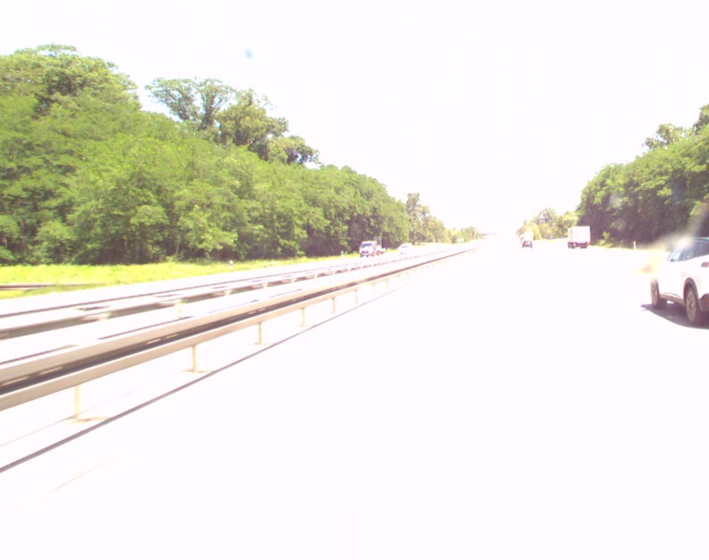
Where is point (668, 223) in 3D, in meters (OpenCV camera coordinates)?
(37.37, -6.56, 66.57)

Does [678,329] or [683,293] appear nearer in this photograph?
[678,329]

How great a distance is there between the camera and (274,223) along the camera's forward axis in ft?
257

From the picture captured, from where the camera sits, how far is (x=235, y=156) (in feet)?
228

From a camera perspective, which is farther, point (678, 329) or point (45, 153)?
point (45, 153)

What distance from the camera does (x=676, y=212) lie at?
64.1m

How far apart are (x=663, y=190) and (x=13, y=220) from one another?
223 feet

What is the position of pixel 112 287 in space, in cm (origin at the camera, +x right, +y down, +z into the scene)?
(-1346, 26, 4062)

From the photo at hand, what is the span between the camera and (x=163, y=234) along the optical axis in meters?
70.2

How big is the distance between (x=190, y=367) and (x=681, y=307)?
830 centimetres

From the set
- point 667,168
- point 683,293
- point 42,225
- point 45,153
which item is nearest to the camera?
point 683,293

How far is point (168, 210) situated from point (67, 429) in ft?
218

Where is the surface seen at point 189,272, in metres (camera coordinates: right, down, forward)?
(-13.20, -0.94, 57.49)

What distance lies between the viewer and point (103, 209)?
63.6m

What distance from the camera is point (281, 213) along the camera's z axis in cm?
7866

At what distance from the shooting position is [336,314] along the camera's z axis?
1373 centimetres

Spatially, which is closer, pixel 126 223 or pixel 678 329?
pixel 678 329

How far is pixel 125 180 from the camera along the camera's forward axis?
6471 centimetres

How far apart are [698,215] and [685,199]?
365 inches

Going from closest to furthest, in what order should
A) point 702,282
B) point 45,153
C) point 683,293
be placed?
point 702,282 → point 683,293 → point 45,153

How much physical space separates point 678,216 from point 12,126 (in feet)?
233

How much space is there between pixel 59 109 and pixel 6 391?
84.4m

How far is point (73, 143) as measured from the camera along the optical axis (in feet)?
241
